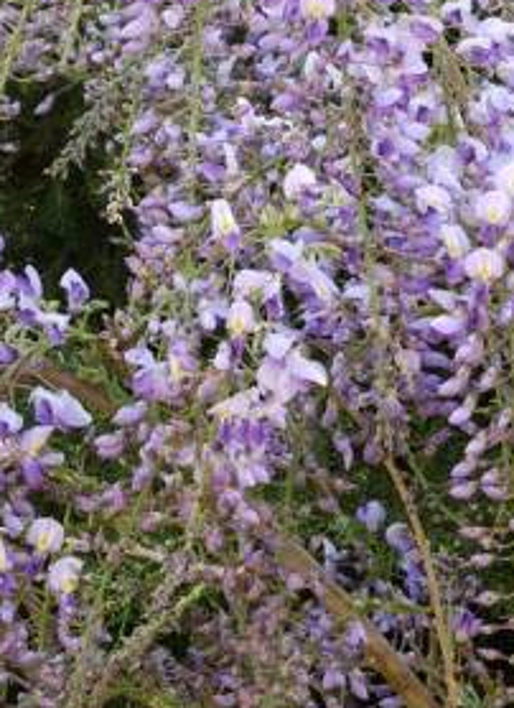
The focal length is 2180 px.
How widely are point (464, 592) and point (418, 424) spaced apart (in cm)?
64

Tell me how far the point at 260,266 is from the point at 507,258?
24 centimetres

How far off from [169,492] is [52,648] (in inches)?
12.7

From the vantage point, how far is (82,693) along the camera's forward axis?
5.80ft

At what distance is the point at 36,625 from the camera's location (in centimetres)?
201

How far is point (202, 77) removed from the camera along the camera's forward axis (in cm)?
194

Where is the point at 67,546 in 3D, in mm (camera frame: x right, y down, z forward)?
(-166, 168, 1910)

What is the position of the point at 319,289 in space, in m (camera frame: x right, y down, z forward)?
(0.05, -0.05, 1.81)

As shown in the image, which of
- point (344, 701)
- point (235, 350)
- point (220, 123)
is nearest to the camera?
point (235, 350)

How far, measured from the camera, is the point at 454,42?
2.30 m

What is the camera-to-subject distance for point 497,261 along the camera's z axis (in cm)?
173

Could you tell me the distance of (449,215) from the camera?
1797 mm

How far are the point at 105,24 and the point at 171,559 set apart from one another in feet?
3.20

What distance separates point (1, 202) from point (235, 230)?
1566 mm

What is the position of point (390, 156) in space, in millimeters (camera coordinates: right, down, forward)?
(113, -167, 1854)

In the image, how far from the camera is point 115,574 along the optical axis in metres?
2.06

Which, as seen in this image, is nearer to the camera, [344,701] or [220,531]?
[220,531]

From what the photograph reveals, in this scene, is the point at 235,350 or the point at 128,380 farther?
the point at 128,380

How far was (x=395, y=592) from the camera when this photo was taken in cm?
224

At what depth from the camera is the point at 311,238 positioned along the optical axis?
1.93m

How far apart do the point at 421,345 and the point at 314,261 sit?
6.3 inches

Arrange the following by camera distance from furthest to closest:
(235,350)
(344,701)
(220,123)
(344,701), (220,123), (235,350)

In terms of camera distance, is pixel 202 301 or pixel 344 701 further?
pixel 344 701
